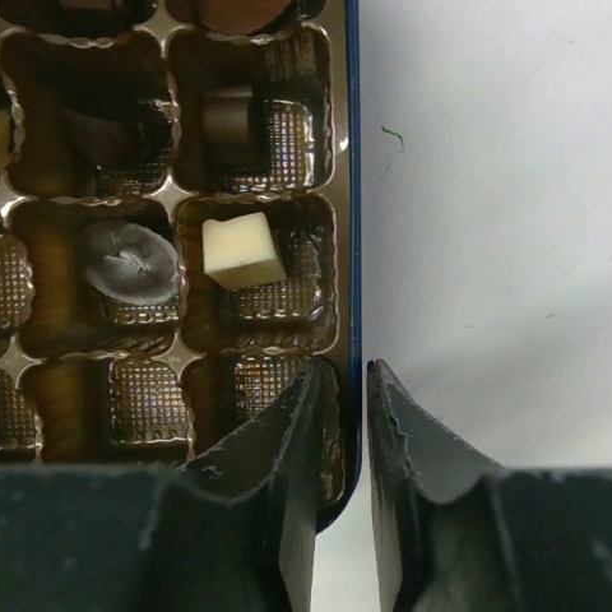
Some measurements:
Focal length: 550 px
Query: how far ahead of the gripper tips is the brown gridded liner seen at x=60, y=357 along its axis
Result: 6 millimeters.
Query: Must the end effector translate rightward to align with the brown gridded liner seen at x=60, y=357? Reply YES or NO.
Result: NO.
